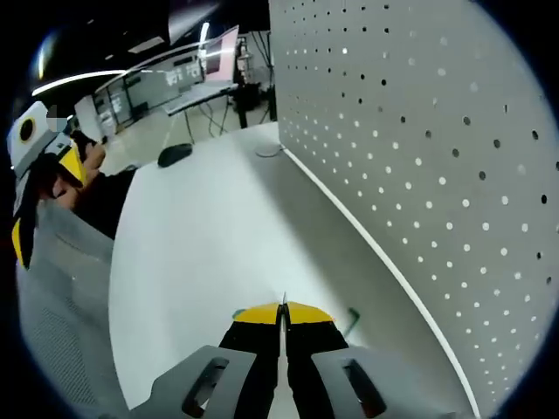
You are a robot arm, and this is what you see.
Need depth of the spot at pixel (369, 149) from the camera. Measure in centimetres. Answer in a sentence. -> The camera is separated from the spot at pixel (369, 149) by 16.2 cm.
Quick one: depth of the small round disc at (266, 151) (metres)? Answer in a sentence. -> Relative to the camera, the small round disc at (266, 151) sits at a depth of 0.375 m.
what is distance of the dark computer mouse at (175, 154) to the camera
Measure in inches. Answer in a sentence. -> The camera is separated from the dark computer mouse at (175, 154) by 15.0 in.
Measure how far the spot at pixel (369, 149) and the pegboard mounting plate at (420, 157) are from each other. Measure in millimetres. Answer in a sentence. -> From the spot at pixel (369, 149) to the pegboard mounting plate at (420, 157) it is 60 mm.
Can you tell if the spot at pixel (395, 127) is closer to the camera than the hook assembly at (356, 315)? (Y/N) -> Y
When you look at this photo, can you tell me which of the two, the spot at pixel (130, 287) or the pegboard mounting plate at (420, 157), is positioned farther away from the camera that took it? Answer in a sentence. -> Of the spot at pixel (130, 287) and the pegboard mounting plate at (420, 157), the one farther from the camera is the spot at pixel (130, 287).
